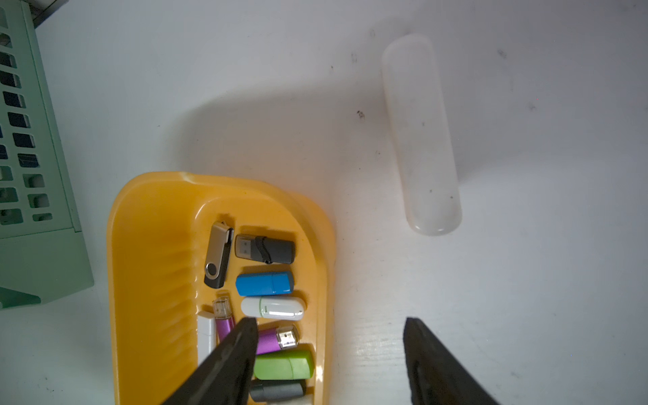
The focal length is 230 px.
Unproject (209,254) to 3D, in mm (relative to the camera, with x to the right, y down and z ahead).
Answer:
(-101, 44, 203)

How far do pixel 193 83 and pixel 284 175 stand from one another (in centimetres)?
11.8

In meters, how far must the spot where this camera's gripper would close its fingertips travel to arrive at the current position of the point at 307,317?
0.108

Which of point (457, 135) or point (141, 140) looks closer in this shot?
point (457, 135)

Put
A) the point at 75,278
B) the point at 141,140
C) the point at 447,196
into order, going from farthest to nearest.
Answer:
1. the point at 75,278
2. the point at 141,140
3. the point at 447,196

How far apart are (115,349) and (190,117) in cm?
18.3

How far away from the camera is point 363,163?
0.551ft

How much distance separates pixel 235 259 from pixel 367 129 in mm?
154

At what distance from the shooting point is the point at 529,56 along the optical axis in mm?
134

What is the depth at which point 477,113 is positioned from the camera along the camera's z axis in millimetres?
144

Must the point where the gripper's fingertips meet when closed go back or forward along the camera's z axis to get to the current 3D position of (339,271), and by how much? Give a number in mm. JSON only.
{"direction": "forward", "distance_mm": 87}

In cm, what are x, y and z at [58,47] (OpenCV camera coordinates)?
(-29.5, -16.0, 25.2)

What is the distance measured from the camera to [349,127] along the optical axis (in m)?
0.168

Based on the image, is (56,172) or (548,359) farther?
(56,172)

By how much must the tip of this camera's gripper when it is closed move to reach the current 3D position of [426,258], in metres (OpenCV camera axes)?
(0.073, -0.013, 0.066)

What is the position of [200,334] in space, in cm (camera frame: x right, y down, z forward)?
(-11.9, 12.1, 22.1)

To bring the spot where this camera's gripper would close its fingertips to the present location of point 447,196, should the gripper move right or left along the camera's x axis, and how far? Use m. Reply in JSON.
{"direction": "right", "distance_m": 0.064}

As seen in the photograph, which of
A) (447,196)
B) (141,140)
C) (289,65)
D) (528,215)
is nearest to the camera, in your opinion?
(447,196)

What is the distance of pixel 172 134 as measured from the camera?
21.8 centimetres

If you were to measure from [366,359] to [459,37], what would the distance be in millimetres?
224

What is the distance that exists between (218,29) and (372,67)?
0.448 feet

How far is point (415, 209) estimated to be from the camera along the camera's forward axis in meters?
0.125

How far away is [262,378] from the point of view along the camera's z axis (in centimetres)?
20.0

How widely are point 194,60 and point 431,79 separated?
0.657ft

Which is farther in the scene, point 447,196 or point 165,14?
point 165,14

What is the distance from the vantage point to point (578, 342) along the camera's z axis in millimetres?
141

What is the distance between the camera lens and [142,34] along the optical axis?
0.711ft
